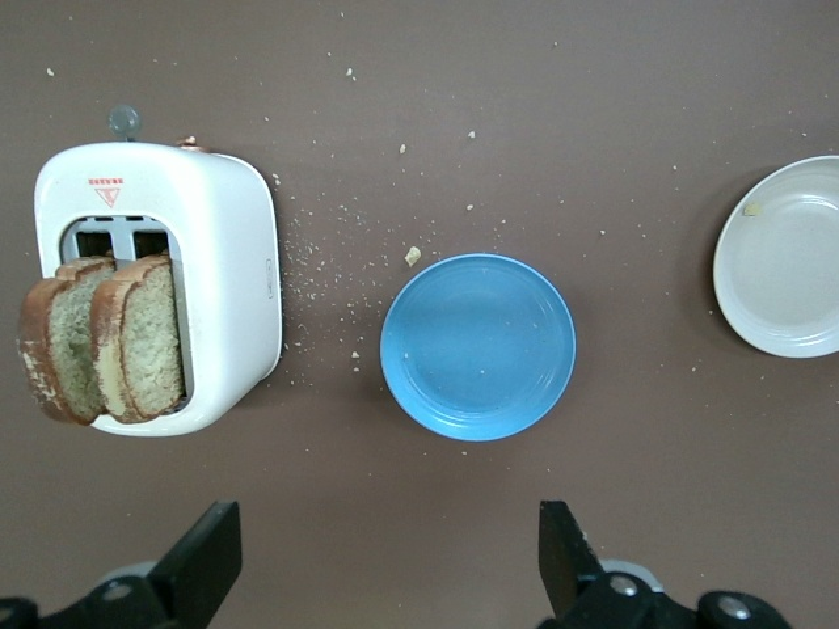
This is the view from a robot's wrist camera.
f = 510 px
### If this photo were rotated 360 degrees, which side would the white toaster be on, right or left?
left

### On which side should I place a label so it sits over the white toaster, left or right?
left

